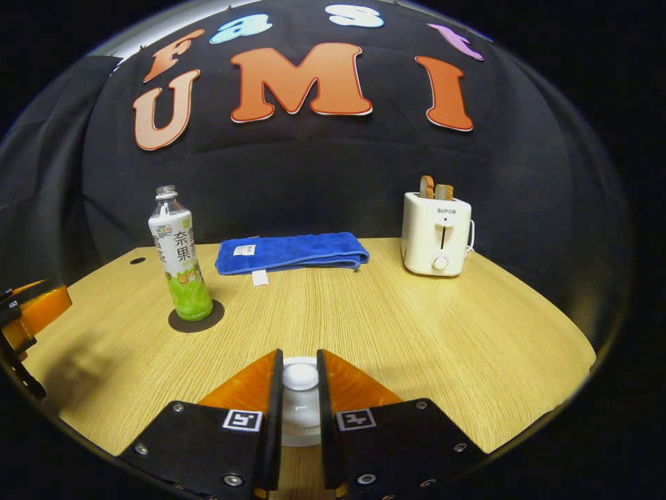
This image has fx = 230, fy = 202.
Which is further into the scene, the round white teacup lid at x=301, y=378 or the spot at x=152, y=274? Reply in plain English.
My answer is the spot at x=152, y=274.

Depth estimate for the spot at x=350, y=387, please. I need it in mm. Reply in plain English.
Its depth is about 95 millimetres.

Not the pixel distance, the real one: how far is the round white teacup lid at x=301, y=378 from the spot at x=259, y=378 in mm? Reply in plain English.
That's roughly 27 millimetres.

